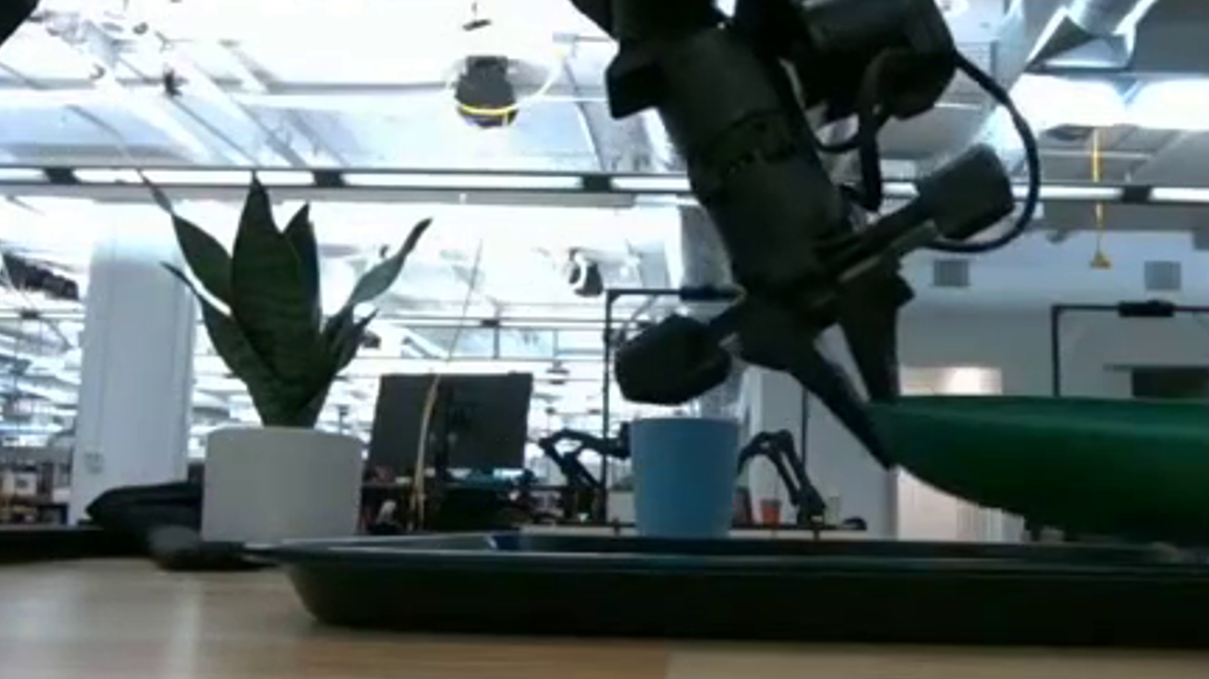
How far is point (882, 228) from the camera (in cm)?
38.7
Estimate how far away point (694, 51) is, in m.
0.40
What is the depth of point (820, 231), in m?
0.37
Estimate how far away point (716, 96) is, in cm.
39.1
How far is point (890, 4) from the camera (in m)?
0.40
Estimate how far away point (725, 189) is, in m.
0.39
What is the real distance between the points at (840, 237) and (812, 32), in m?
0.09
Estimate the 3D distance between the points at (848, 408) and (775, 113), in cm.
13.0
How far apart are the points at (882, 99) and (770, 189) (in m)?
0.09
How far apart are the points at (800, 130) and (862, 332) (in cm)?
9.7
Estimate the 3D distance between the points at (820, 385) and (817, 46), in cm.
14.9
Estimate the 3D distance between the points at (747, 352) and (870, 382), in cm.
5.3
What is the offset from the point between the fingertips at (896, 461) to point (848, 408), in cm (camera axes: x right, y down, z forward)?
-2.2, -2.3, -0.8
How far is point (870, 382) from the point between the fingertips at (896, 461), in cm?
3.8
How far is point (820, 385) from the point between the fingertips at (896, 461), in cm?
4.7
